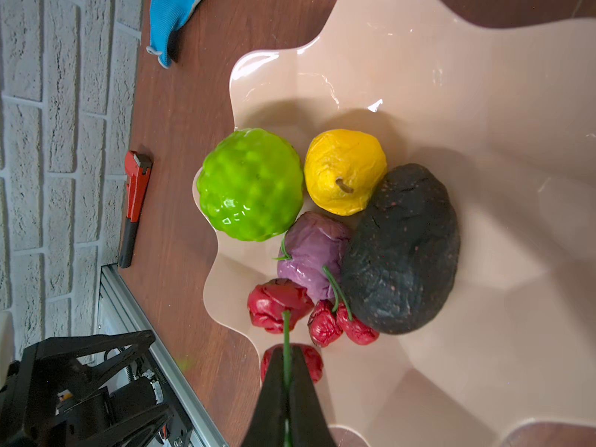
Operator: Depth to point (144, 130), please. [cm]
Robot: Estimated at 41.9 cm.
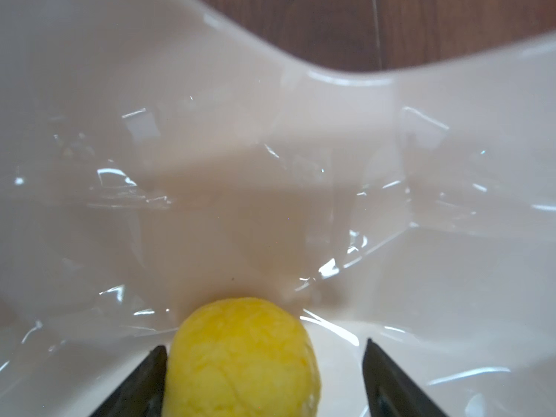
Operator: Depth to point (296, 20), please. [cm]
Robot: Estimated at 8.5 cm.
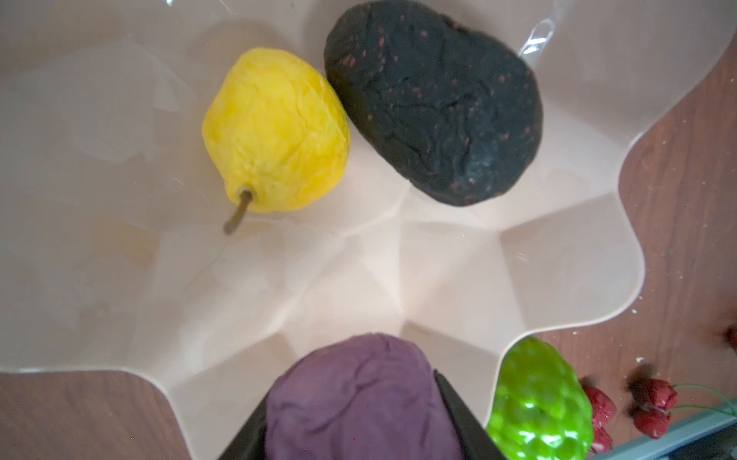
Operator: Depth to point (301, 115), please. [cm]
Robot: Estimated at 8.9 cm.
